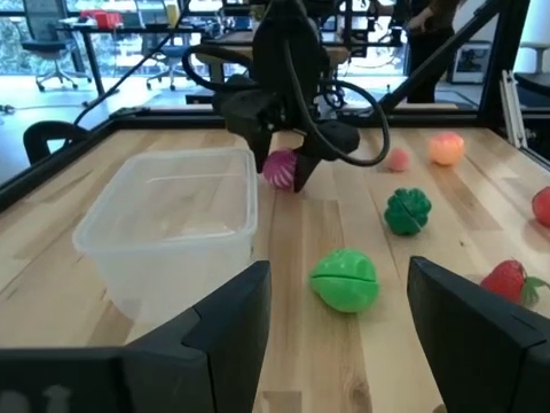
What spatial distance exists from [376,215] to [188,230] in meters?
0.22

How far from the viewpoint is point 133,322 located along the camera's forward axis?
303 mm

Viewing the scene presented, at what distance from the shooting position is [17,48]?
417.7cm

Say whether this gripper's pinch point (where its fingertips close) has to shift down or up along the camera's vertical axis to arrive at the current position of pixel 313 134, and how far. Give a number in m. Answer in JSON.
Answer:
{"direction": "up", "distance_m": 0.097}

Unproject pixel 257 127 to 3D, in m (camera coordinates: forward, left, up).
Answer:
(0.386, 0.017, 0.081)

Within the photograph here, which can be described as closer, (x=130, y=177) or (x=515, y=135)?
(x=130, y=177)

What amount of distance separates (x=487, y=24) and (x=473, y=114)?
0.17 meters

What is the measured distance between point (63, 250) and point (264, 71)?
27.2 centimetres

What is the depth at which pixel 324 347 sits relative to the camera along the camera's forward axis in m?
0.27

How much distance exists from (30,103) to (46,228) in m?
4.20

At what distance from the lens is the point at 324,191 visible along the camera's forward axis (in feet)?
1.60

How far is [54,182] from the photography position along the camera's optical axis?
0.54 metres

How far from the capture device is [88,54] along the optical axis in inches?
149.99

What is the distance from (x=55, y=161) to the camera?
1.906ft

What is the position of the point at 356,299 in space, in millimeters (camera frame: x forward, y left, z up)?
(276, -62, -71)

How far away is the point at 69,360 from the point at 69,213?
1.585 ft

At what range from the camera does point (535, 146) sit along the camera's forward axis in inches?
27.66

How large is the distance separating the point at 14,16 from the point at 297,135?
4.69 meters

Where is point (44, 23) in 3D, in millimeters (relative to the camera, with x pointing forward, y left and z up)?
(3931, 2327, 1850)

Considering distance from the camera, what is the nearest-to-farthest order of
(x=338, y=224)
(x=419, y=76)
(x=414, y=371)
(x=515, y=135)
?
(x=414, y=371) → (x=338, y=224) → (x=515, y=135) → (x=419, y=76)

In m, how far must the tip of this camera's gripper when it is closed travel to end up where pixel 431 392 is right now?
0.18

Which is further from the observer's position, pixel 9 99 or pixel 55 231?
pixel 9 99

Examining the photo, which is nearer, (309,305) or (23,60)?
(309,305)

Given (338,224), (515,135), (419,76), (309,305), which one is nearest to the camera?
(309,305)

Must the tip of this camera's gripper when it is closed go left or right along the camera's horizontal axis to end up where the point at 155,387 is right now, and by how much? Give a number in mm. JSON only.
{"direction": "left", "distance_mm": 32}

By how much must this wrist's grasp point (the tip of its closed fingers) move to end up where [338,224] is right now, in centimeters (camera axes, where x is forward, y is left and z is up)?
(30.8, -5.4, 0.0)

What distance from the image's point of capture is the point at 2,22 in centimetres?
406.2
